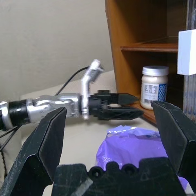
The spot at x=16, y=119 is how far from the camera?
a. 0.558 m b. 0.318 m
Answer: b. 0.318 m
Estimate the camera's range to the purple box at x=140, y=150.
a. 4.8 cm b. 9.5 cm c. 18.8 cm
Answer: c. 18.8 cm
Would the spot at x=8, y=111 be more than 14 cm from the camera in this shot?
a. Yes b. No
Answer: a. Yes
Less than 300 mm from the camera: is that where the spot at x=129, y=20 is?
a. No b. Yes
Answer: a. No
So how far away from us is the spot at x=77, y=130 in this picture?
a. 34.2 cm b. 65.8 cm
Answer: a. 34.2 cm
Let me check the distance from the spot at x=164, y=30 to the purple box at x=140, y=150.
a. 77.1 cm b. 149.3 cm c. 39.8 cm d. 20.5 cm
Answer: c. 39.8 cm
